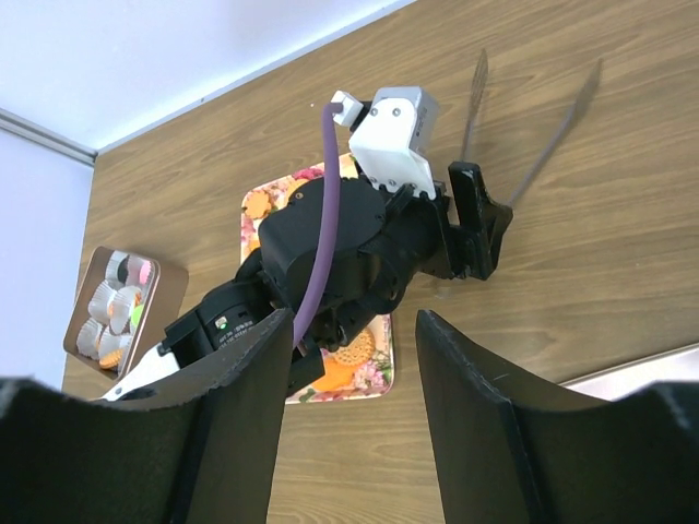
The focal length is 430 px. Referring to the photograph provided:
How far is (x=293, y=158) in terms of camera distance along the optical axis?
1.970ft

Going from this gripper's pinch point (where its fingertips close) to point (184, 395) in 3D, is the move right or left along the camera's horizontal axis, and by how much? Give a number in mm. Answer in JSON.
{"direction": "left", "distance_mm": 26}

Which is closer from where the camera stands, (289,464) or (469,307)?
(469,307)

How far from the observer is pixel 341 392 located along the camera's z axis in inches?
18.87

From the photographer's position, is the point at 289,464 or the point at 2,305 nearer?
the point at 289,464

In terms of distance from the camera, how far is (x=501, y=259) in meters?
0.433

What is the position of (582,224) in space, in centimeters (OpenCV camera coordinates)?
(21.6, -4.0, 40.2)

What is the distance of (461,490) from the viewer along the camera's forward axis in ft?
0.287

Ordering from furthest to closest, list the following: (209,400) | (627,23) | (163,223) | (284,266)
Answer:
(163,223) → (627,23) → (284,266) → (209,400)

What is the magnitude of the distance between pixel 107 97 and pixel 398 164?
735mm

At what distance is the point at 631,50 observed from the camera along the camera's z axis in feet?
1.349

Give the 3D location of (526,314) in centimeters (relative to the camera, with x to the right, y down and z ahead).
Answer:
(16.6, 4.7, 41.1)

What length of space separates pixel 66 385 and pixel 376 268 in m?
0.786

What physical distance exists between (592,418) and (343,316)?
0.777 ft

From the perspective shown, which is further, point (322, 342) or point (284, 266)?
point (322, 342)

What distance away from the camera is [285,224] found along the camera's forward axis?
0.229 meters

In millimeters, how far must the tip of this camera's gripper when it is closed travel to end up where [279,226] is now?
96

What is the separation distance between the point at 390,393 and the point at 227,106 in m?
0.526

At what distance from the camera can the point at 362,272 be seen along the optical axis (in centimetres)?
23.5

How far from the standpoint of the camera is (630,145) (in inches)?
15.56

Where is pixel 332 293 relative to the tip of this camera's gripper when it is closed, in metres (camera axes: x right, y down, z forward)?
(-0.011, -0.001, 0.097)

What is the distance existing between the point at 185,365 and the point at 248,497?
19.9 cm

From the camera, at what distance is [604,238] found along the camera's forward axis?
1.282ft

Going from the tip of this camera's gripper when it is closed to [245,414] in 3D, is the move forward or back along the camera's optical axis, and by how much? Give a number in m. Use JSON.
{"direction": "back", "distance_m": 0.063}

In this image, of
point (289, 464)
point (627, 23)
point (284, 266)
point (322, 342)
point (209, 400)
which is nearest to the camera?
point (209, 400)

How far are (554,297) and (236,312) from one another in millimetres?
295

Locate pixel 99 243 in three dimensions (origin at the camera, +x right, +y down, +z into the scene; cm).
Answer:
(-48.3, -4.2, 80.4)
